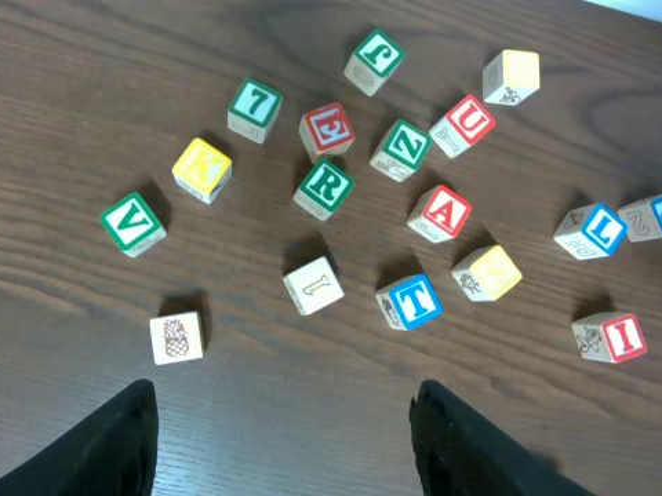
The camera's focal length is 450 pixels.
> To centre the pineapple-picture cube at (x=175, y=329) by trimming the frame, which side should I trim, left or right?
right
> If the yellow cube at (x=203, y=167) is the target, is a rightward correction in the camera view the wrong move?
yes
